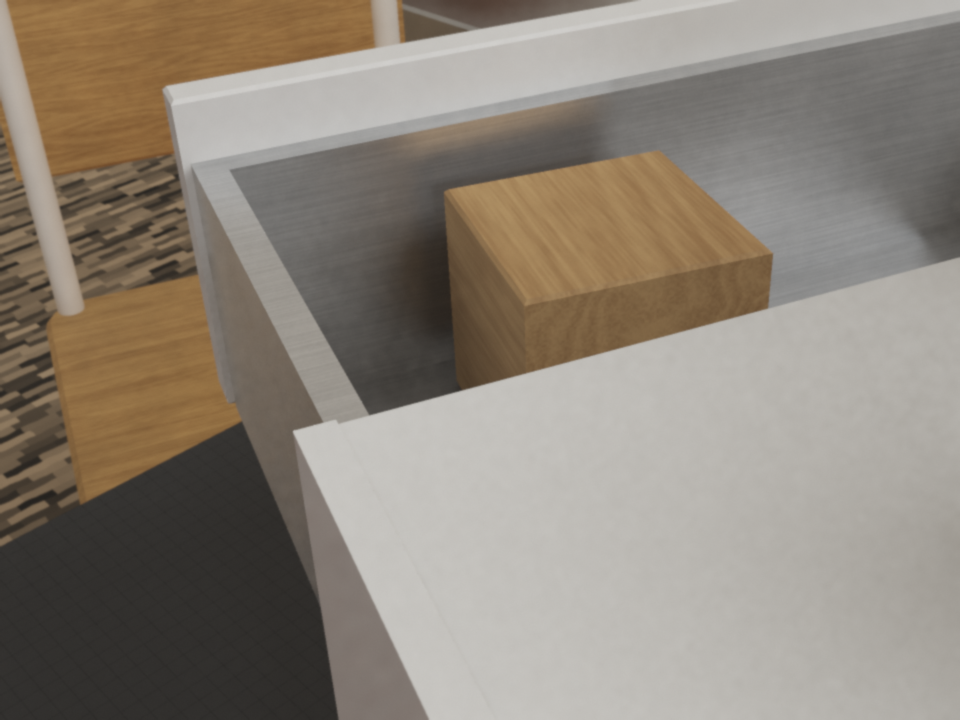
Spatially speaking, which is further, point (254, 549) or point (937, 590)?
point (254, 549)

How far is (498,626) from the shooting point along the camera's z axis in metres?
0.15

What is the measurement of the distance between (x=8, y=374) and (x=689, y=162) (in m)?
1.94

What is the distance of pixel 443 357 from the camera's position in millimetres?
367

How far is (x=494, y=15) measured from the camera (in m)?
1.38

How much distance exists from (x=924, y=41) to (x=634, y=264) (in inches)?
5.87

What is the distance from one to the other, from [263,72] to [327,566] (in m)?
0.18

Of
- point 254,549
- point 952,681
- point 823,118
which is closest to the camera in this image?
point 952,681

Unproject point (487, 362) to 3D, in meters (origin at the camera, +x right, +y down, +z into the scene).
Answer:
(0.002, 0.001, 0.319)

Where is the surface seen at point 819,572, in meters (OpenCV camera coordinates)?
(0.040, 0.025, 0.151)

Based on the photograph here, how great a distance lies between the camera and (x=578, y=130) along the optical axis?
0.34 metres

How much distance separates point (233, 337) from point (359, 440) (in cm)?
15.3

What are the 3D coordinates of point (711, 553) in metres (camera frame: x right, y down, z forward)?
(0.028, 0.024, 0.154)

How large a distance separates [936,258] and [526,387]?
26.1 centimetres

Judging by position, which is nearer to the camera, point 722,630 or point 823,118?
point 722,630

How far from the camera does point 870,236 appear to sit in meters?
0.41

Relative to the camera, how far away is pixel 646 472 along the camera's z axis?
0.17 meters

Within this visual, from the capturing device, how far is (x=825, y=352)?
0.19 m

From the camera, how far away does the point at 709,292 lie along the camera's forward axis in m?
0.29

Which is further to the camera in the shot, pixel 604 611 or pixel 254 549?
pixel 254 549

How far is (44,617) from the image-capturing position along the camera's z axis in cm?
58.4

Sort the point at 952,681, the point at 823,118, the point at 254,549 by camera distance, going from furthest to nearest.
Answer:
the point at 254,549 > the point at 823,118 > the point at 952,681

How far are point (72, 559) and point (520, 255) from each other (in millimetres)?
403
